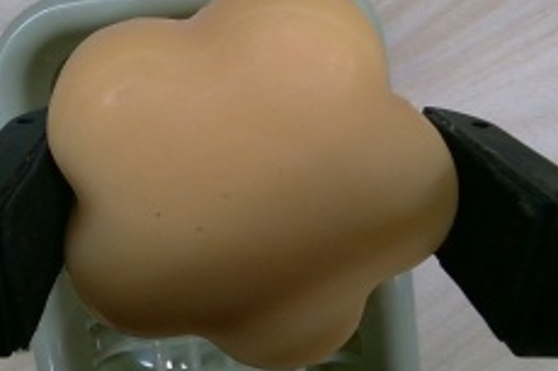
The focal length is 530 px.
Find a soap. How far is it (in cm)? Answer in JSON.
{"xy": [258, 170], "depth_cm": 7.3}
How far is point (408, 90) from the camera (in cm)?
14.1
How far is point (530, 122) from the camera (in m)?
0.142
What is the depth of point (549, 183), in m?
0.073
